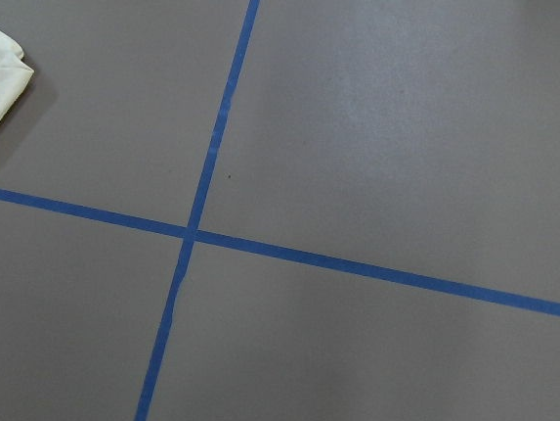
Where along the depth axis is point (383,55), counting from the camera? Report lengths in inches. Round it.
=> 17
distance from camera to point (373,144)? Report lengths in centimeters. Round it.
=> 40
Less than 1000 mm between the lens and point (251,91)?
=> yep
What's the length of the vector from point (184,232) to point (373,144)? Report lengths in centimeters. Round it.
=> 18
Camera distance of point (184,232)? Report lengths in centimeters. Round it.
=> 39
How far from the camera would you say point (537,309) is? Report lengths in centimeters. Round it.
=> 36
